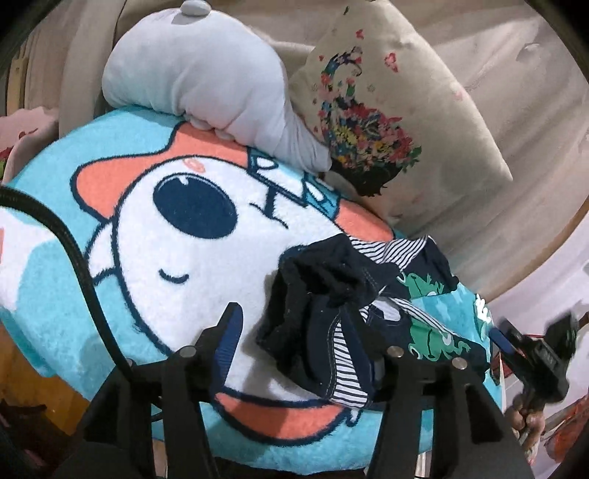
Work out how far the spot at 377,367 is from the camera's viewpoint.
7 cm
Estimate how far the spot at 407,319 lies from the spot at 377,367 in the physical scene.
26 cm
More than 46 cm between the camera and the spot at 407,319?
no
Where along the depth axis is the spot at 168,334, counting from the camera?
14 cm
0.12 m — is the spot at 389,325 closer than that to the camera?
no
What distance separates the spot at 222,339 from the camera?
8 cm
